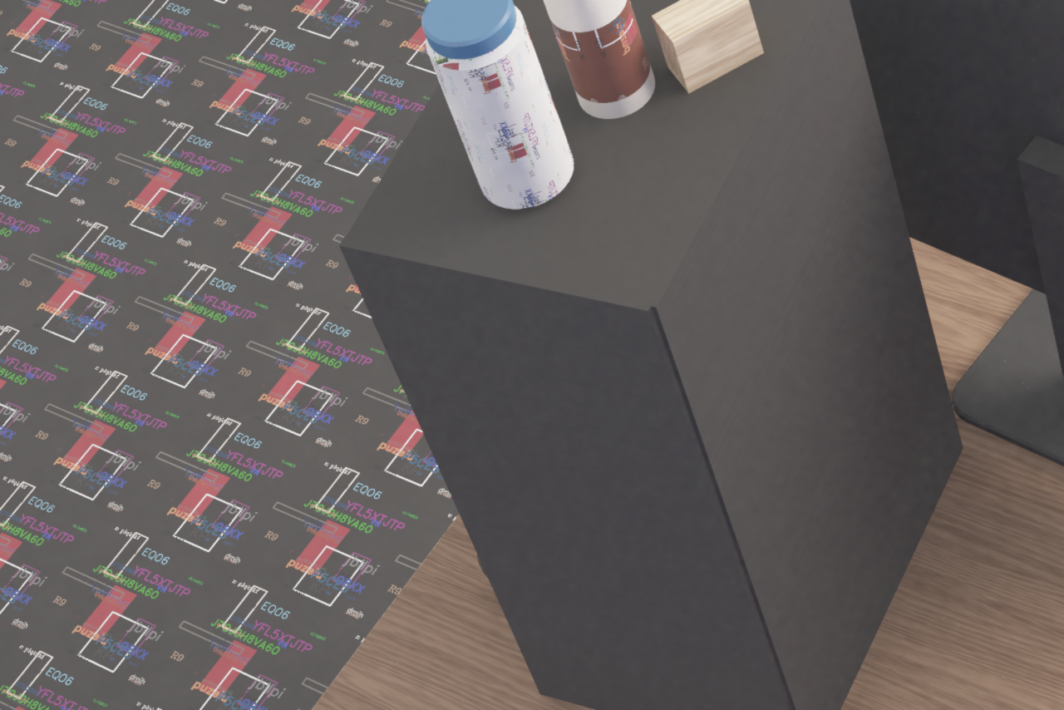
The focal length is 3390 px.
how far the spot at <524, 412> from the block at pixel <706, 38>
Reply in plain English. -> They're about 0.28 meters apart.
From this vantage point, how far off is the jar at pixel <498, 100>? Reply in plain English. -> Somewhere near 2.06 meters.
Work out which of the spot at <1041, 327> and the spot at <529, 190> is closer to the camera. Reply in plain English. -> The spot at <529, 190>, by the look of it.
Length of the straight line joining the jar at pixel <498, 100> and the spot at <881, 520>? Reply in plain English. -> That's roughly 0.57 meters.
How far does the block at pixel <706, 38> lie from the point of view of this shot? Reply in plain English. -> About 2.15 meters from the camera.
